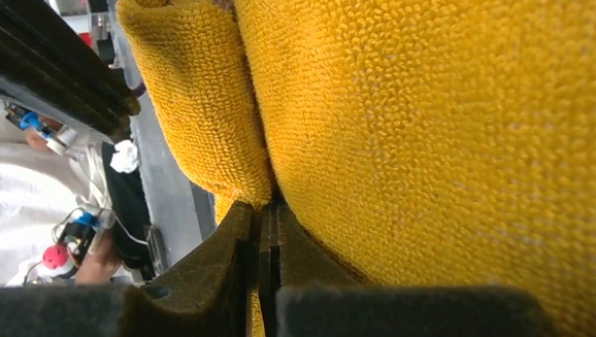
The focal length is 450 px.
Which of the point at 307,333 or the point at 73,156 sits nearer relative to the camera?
the point at 307,333

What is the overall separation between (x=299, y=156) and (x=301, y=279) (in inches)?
1.28

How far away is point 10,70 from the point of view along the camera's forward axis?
0.08 m

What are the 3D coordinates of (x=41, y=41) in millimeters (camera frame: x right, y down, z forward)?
(-51, -25, 85)

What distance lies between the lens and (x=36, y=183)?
3.365ft

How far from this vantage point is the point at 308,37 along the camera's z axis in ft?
0.28

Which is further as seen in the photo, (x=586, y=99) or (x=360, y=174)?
(x=360, y=174)

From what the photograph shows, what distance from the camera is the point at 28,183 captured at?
1.02m

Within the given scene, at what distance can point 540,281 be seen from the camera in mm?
55

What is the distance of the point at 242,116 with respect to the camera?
12.0 centimetres

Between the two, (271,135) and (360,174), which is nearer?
(360,174)

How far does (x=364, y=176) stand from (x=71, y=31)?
6.6cm

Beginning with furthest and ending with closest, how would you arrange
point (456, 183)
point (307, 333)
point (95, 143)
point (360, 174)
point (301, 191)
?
point (95, 143) > point (301, 191) > point (360, 174) > point (456, 183) > point (307, 333)

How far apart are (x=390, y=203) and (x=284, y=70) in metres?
0.04

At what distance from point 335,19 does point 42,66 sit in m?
0.06

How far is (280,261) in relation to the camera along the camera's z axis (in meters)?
0.09

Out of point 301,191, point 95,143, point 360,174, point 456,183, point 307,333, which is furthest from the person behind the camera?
point 95,143

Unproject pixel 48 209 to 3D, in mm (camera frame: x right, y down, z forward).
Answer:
(-592, 98, 1043)

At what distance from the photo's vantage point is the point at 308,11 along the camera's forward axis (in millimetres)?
81

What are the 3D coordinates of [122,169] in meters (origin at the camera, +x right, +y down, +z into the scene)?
(-0.272, 0.001, 0.682)

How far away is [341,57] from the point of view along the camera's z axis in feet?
0.25

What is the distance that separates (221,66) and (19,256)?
3.694ft

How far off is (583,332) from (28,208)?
118.0 cm
